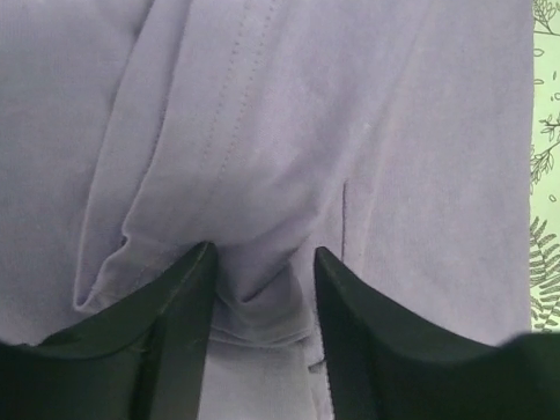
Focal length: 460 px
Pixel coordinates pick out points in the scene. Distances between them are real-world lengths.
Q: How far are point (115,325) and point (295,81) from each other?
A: 99 millimetres
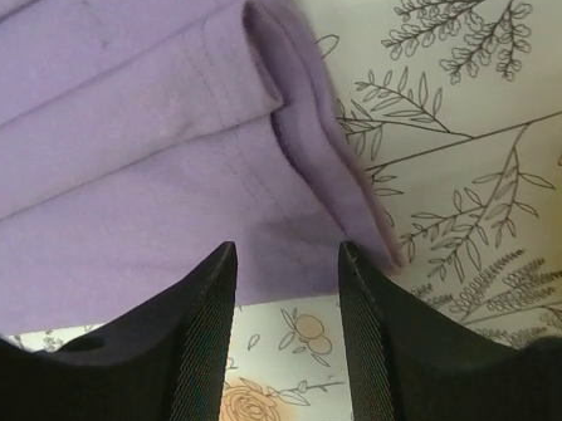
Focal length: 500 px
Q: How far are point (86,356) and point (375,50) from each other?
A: 103 millimetres
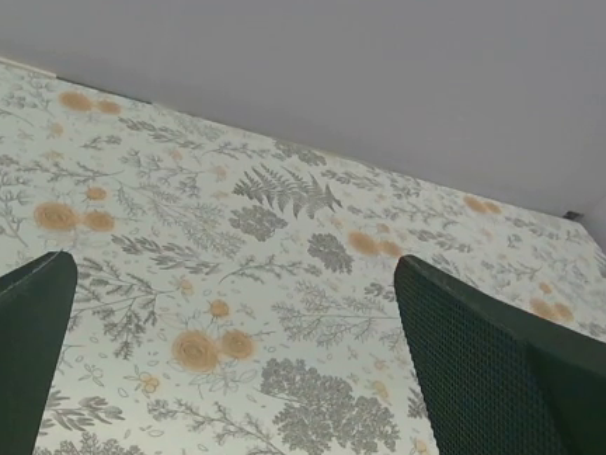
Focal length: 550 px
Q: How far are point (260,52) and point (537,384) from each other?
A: 683 millimetres
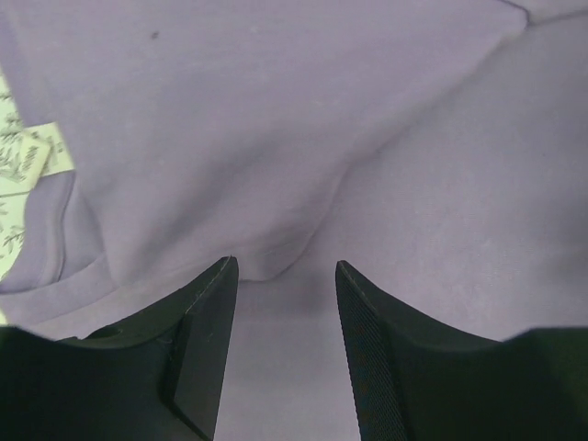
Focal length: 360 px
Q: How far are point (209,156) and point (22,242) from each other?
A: 118 millimetres
